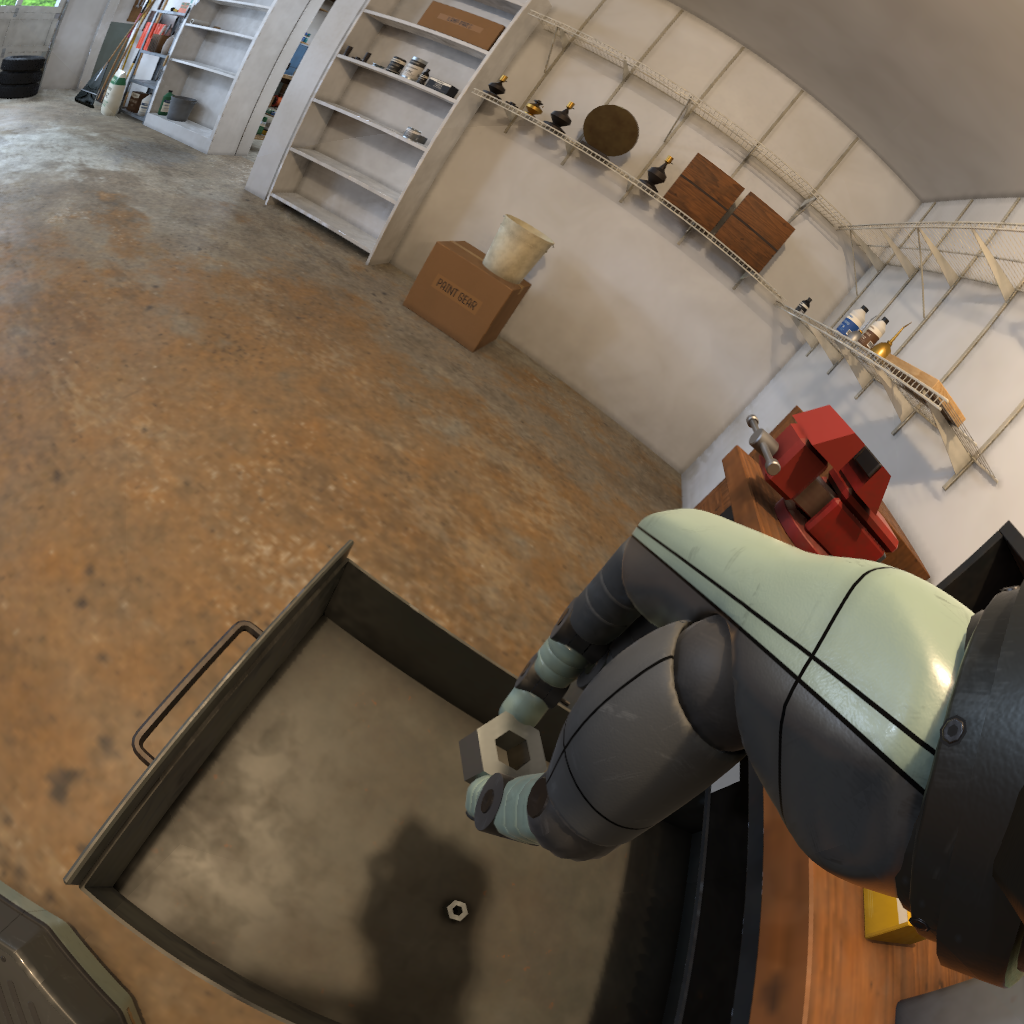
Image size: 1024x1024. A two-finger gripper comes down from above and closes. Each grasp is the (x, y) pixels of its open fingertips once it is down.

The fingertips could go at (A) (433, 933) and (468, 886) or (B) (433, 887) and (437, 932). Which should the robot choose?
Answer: A

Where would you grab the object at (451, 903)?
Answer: [[452, 888], [453, 932]]

